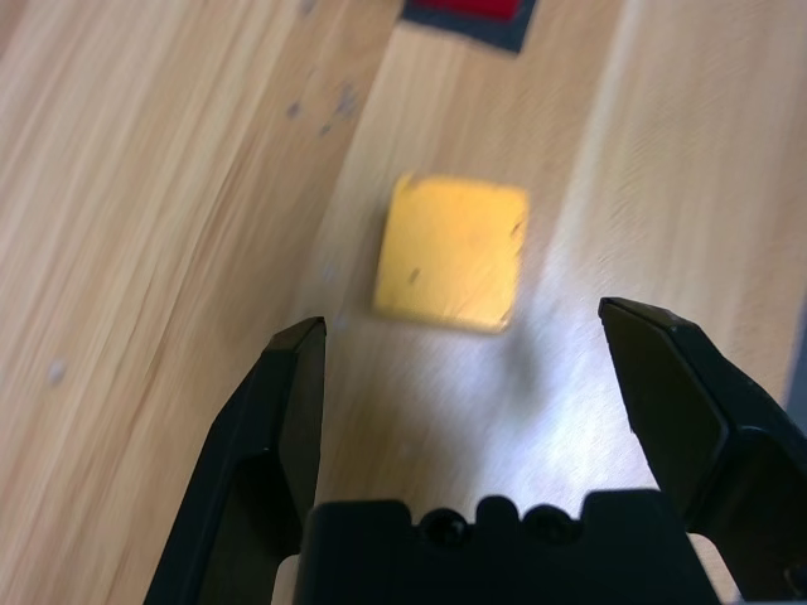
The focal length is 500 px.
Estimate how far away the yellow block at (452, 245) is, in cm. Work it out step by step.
Actual size ≈ 4.2 cm
Edge pixels: (440, 322), (463, 180)
Size in pixels = √((463 − 440)² + (322 − 180)²) = 144 px
Distance = focal length × actual size ÷ size in pixels = 500 × 4.2 ÷ 144 = 14.6 cm
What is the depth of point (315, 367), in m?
0.11
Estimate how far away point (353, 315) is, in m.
0.18
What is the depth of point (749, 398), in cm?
7.8
